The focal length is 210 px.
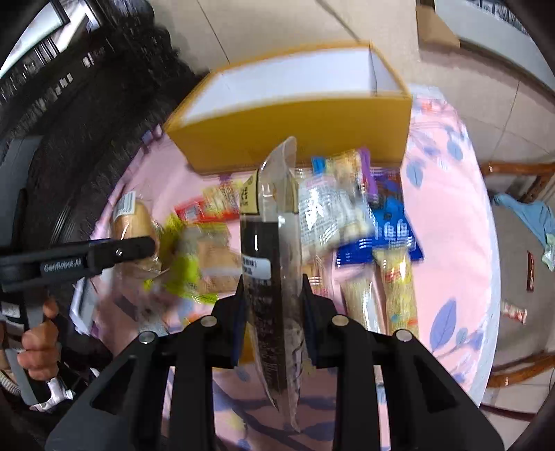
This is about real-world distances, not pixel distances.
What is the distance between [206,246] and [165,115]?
17.48 inches

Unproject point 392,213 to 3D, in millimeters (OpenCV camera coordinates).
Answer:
(125, -14, 204)

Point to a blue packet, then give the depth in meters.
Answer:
(399, 239), 0.194 meters

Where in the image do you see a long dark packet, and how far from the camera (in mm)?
(267,264), 95 mm

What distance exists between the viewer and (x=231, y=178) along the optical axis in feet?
1.11

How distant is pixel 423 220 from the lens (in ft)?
0.70

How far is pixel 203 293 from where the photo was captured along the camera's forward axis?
0.24m

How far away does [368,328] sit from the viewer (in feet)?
0.55

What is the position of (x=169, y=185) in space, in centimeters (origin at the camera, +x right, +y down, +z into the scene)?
(-21.2, -8.2, 38.5)

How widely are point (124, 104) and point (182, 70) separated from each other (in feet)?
0.57

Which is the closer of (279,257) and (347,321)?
(347,321)

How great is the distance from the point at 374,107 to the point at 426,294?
0.20m

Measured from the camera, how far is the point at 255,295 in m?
0.10

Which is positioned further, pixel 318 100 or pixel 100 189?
pixel 100 189

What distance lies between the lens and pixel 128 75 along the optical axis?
1.160 feet

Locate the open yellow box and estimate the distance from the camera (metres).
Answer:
(295, 118), 0.215 metres

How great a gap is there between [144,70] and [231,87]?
286mm

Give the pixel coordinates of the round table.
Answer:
(461, 222)

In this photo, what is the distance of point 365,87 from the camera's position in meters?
0.34

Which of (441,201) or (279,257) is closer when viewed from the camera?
(279,257)

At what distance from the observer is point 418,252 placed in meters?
0.19
